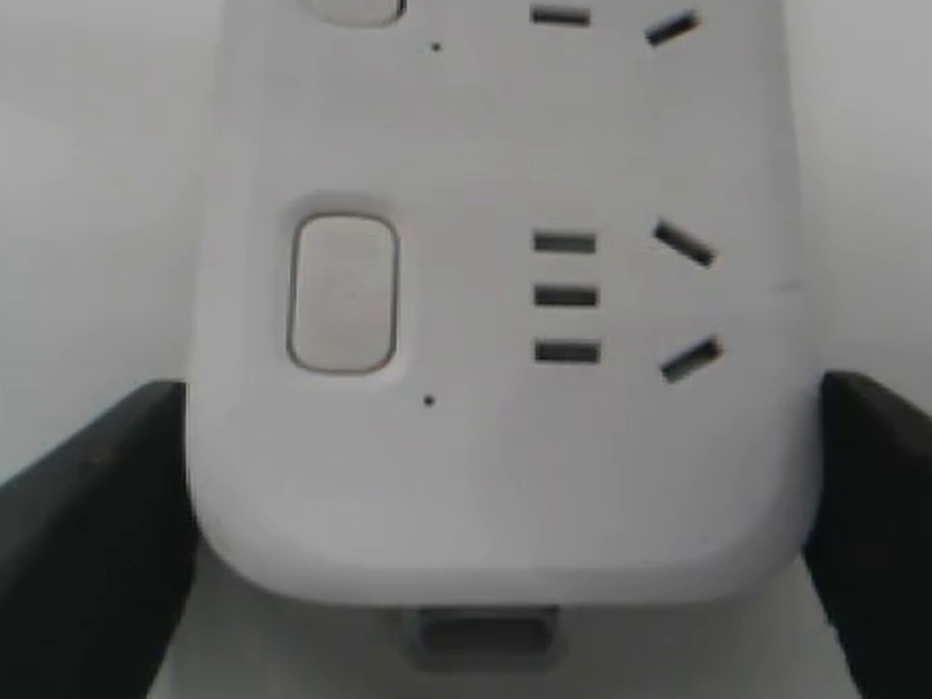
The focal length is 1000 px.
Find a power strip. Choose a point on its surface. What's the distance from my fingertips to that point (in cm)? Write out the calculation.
Where the fingertips would meet: pixel (506, 492), depth: about 12.0 cm
Power strip: pixel (503, 366), depth: about 10.8 cm
Ahead = object depth - fingertip depth = 10.8 - 12.0 = -1.2 cm
Right of the fingertips: about 0.0 cm
Down from the fingertips: about -1.7 cm
Distance = sqrt(ahead^2 + right^2 + down^2) = sqrt((-1.2)^2 + 0.0^2 + (-1.7)^2) = 2.1 cm
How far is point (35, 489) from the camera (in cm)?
9.1
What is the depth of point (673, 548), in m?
0.105
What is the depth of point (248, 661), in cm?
12.4
